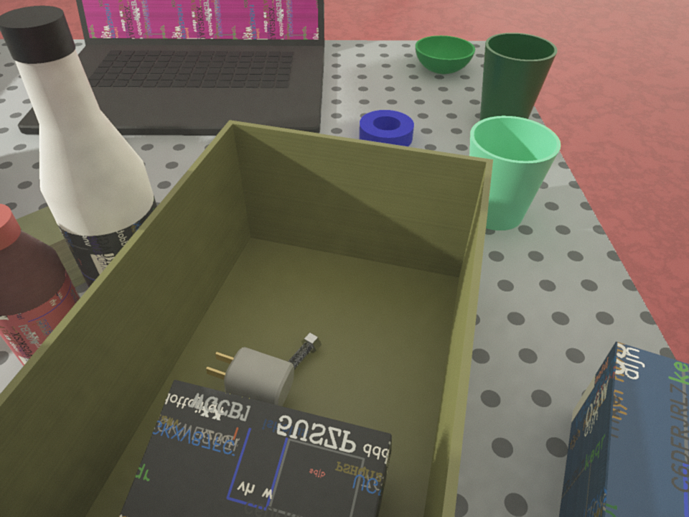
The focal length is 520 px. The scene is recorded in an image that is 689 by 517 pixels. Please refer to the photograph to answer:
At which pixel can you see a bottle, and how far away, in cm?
(77, 143), 28.3 cm

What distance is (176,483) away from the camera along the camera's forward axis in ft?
0.82

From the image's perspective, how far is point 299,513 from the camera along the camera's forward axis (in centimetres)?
24.1

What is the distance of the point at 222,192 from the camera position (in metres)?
0.40

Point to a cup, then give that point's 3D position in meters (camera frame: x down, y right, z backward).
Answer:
(513, 174), at (-0.070, 0.142, -0.438)

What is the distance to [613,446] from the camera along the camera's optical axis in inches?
10.08

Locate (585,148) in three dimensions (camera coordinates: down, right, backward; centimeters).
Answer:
(-36.4, 79.5, -171.6)

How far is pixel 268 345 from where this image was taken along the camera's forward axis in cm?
39.3

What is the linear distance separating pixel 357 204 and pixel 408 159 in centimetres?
6.2

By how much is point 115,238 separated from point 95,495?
15.4 centimetres

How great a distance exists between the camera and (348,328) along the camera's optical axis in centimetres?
40.5

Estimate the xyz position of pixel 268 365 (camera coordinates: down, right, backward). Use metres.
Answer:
(0.069, -0.049, -0.335)

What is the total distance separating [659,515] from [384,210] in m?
0.26

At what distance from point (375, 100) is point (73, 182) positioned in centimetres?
46.0

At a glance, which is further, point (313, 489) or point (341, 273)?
point (341, 273)

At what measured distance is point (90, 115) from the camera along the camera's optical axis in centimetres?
28.3

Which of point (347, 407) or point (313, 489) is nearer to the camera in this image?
point (313, 489)

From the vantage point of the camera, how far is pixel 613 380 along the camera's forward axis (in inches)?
11.16
